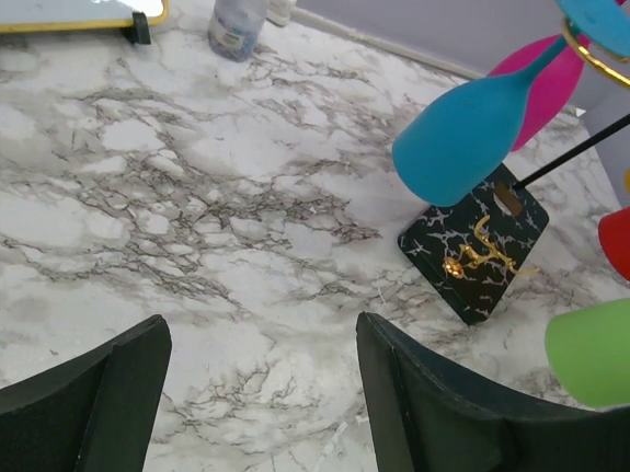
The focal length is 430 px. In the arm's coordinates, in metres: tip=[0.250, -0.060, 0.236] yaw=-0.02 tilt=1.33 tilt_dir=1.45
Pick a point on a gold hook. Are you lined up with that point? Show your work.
Gold hook: pixel (453, 265)
Where the gripper would land if it went straight down: (161, 405)
Offset right in the image ≈ 0.312 m
Offset up in the image ≈ 0.168 m
Image right, in the arm's axes = (cos(yaw), sin(yaw)) = (cos(-0.02), sin(-0.02)) = (1.000, -0.020)
Image up, in the arm's axes = (-sin(yaw), cos(yaw)) = (0.020, 1.000)
Move = offset right * image right + offset up * image up = 0.312 * (1.000, -0.020) + 0.168 * (0.020, 1.000) = (0.315, 0.162) m
Goal = tip + move = (0.250, -0.060) + (0.315, 0.162) = (0.565, 0.102) m
Distance to move = sqrt(0.315^2 + 0.162^2) = 0.354 m
Lined up (within 0.02 m)? 0.354 >= 0.02, so no
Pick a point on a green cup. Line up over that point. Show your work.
Green cup: pixel (587, 340)
Where the gripper would land if it went straight down: (161, 405)
Offset right in the image ≈ 0.298 m
Offset up in the image ≈ 0.043 m
Image right, in the arm's axes = (cos(yaw), sin(yaw)) = (cos(-0.02), sin(-0.02)) = (1.000, -0.020)
Image up, in the arm's axes = (-sin(yaw), cos(yaw)) = (0.020, 1.000)
Move = offset right * image right + offset up * image up = 0.298 * (1.000, -0.020) + 0.043 * (0.020, 1.000) = (0.299, 0.037) m
Goal = tip + move = (0.250, -0.060) + (0.299, 0.037) = (0.549, -0.023) m
Distance to move = sqrt(0.299^2 + 0.037^2) = 0.301 m
Lined up already (within 0.02 m)? 0.301 >= 0.02, so no
